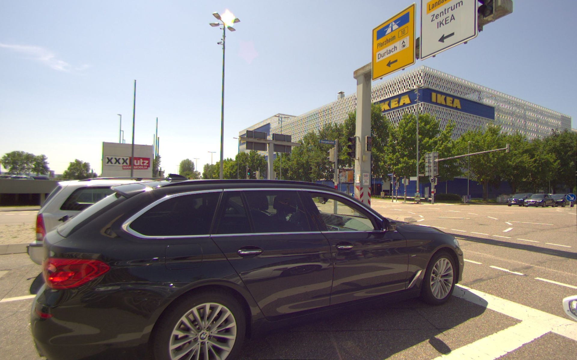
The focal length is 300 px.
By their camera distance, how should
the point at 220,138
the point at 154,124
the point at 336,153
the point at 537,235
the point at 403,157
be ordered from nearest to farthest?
the point at 537,235, the point at 220,138, the point at 154,124, the point at 403,157, the point at 336,153

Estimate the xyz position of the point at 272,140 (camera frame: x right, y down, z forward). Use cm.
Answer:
(-177, -384, 2836)

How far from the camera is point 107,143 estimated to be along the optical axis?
3239 centimetres

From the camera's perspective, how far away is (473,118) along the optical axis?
3090 inches

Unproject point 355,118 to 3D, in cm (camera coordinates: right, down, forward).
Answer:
(252, -240, 1154)

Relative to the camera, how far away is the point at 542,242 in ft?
25.2

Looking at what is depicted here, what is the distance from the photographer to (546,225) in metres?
11.1

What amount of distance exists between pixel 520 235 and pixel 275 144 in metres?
22.5

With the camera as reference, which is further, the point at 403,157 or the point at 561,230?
the point at 403,157

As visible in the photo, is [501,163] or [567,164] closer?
[501,163]

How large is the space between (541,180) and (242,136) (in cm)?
7480

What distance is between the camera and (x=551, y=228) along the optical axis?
1040 cm

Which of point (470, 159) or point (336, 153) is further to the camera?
point (336, 153)

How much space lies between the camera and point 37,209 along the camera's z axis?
408 centimetres

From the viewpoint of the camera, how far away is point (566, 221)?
1246cm

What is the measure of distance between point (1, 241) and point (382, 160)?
2251 inches

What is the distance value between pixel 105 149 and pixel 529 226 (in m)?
36.4

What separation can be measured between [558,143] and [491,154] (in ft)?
110

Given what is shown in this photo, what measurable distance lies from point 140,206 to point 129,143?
35.8 metres

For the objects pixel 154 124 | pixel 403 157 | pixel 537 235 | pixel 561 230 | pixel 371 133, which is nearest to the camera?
pixel 537 235

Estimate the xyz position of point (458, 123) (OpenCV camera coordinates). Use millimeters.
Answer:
(42596, -14403, 74988)

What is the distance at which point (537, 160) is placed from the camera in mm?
54992

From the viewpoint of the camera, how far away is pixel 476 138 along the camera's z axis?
5099 cm
